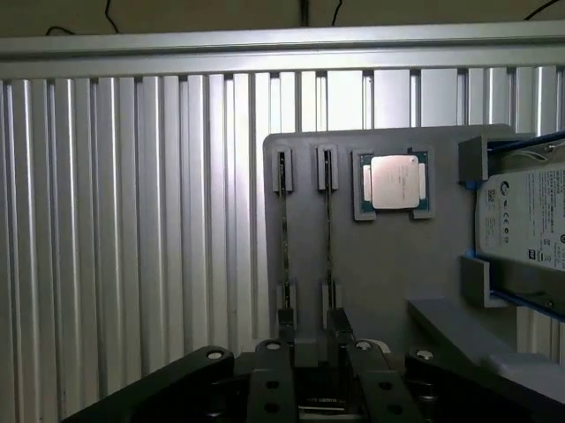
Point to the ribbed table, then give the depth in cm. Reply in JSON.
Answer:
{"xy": [132, 221], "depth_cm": 30.7}

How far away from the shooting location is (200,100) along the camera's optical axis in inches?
11.89

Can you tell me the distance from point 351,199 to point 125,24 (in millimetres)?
1198

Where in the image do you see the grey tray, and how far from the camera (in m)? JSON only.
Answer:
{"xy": [370, 273], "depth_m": 0.291}

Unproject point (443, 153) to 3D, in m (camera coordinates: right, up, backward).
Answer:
(0.133, 0.051, -0.285)

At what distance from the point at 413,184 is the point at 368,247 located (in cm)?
6.2

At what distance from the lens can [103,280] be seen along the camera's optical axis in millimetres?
310

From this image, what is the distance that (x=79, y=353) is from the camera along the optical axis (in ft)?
1.025

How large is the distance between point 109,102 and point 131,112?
0.023 m

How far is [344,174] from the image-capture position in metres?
0.288

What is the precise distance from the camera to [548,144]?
20.0 centimetres

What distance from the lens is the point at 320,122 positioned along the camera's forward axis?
298 millimetres

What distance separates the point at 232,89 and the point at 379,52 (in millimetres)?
129

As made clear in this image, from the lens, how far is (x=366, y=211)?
0.918 feet

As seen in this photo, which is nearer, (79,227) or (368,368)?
(368,368)

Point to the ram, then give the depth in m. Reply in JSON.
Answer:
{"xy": [328, 233], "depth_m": 0.289}

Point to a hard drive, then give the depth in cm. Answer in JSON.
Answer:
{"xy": [525, 221], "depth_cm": 21.9}

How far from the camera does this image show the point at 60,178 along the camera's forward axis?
310 millimetres

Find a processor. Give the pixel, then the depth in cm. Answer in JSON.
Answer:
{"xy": [394, 183], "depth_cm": 27.4}

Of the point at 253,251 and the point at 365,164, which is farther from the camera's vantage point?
the point at 253,251

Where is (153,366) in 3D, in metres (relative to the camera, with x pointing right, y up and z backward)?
(-0.115, -0.135, -0.309)

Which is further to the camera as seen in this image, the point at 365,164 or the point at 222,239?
the point at 222,239
